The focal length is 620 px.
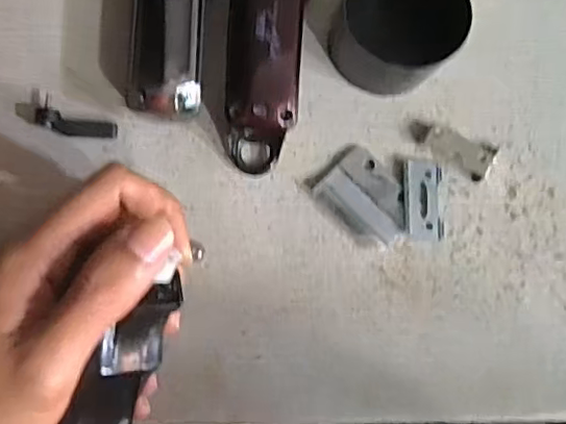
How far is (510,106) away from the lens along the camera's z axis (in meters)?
0.34

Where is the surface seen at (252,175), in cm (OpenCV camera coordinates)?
(-1.7, -2.0, 32.3)

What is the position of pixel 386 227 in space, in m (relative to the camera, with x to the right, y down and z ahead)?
(0.051, 0.007, 0.323)

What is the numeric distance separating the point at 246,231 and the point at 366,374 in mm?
90

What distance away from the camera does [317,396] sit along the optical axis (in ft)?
1.04

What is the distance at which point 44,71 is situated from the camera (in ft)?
1.04

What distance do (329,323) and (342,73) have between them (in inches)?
5.12

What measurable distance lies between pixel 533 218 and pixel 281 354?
147 millimetres

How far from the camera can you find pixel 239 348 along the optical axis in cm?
31.6

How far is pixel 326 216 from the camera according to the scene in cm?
32.3

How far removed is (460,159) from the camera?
330 mm

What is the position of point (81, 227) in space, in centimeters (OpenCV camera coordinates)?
(-8.0, 0.6, 24.0)

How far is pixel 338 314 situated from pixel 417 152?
9.3 cm

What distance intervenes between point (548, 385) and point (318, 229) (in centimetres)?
13.4

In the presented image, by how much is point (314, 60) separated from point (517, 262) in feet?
0.48

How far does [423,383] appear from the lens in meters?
0.32

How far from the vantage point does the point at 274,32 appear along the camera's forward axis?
29.1cm

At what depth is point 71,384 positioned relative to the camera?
231 mm
